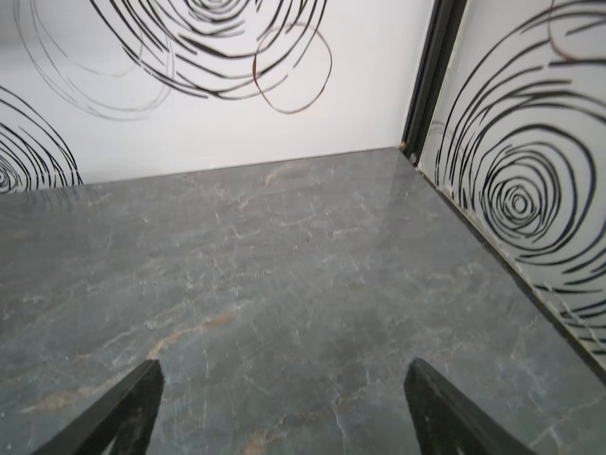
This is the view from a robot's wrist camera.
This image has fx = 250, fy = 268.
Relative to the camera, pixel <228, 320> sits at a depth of 9.2 in.
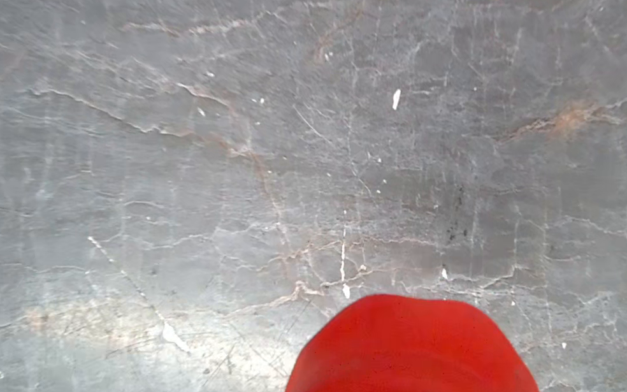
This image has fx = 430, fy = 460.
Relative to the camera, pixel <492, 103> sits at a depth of 7.5 in.
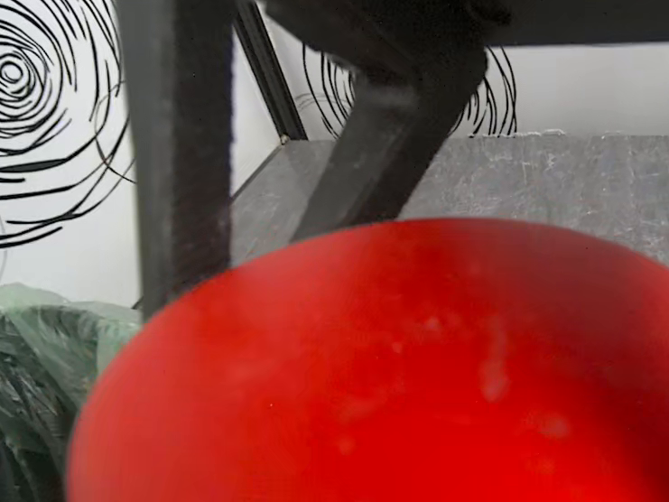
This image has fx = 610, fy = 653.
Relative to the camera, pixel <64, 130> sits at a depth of 27.6 in.
